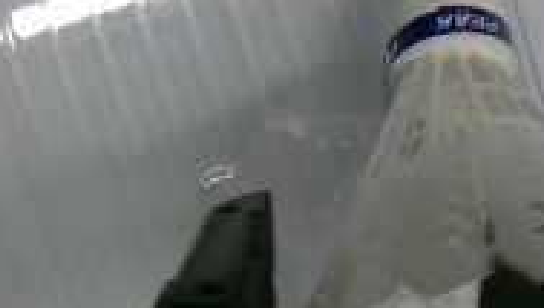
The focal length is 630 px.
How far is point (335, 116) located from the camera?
0.145 metres

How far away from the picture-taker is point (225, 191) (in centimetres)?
14.8

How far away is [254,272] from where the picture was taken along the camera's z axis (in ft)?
0.287

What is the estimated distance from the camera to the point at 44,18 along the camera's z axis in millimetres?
150

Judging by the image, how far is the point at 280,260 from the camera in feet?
0.483

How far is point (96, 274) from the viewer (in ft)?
0.495

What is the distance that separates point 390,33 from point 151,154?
0.201ft

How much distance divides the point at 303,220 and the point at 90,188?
5.0 cm

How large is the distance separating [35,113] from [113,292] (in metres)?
0.045

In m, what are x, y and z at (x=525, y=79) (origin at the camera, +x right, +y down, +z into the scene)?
(0.058, -0.017, 0.142)

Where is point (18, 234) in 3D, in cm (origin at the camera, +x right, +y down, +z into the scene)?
(-6.0, 2.0, 15.2)

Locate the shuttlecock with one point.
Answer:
(467, 211)

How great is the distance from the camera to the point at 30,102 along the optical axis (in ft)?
0.495

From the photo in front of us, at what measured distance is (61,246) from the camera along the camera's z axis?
5.95 inches
